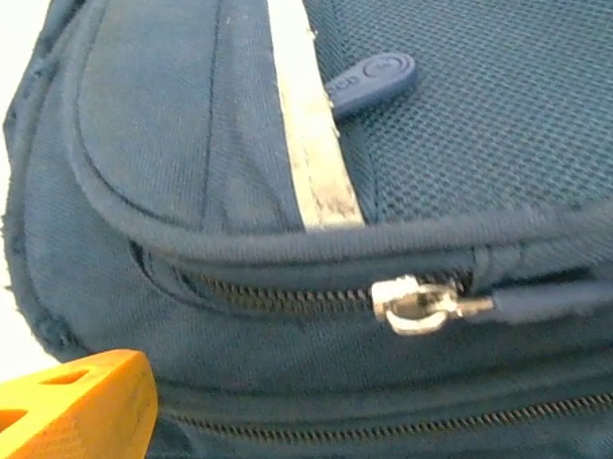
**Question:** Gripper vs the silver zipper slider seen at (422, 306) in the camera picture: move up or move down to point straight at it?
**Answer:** up

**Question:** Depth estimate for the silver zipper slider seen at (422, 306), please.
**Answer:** around 9.3 centimetres

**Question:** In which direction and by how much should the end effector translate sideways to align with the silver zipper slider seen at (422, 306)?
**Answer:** 0.5 centimetres right

